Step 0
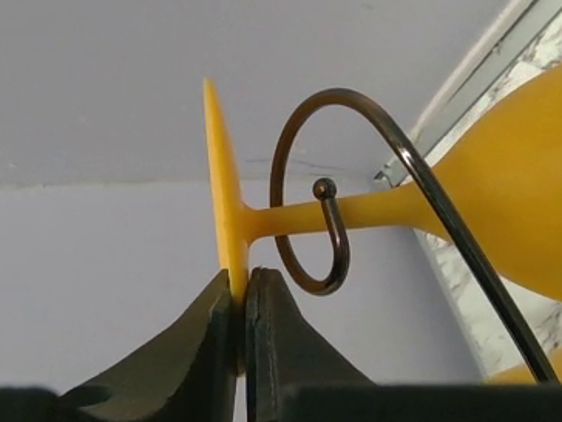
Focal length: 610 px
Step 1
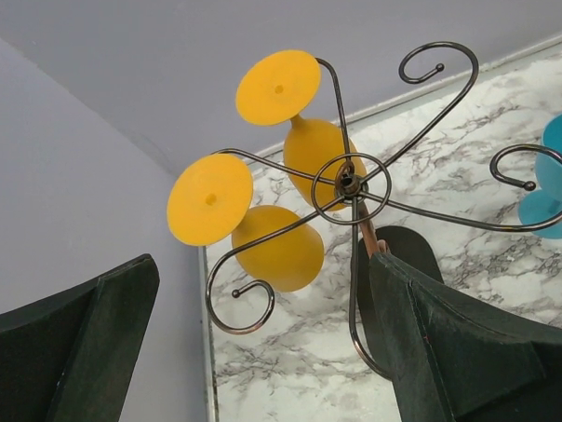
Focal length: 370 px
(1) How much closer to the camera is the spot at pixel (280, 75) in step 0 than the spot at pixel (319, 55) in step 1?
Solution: 0.086 m
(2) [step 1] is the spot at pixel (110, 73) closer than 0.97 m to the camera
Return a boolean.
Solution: true
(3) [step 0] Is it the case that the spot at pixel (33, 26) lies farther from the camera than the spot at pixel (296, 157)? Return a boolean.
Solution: false
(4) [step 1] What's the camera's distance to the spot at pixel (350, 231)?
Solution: approximately 0.592 m
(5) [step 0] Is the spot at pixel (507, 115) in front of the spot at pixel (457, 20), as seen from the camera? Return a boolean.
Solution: true
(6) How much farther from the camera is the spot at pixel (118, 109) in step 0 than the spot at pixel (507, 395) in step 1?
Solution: 0.408 m
